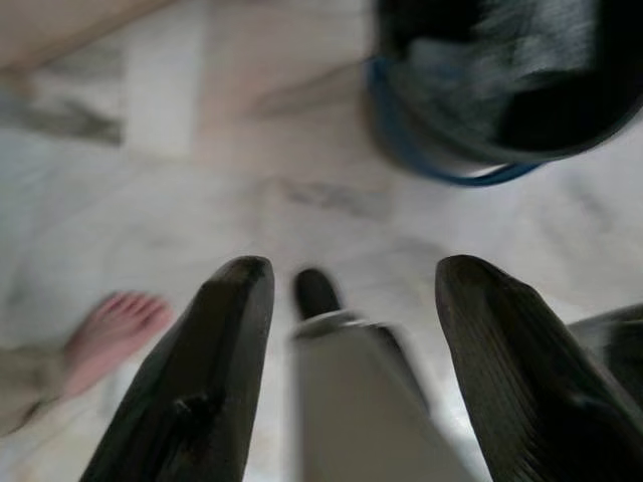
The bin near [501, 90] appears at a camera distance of 47 cm.
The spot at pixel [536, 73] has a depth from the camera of 44 cm.
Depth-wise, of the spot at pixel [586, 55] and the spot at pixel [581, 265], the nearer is the spot at pixel [586, 55].
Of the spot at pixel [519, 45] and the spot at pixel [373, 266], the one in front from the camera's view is the spot at pixel [519, 45].
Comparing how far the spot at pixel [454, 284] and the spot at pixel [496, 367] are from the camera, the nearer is the spot at pixel [496, 367].
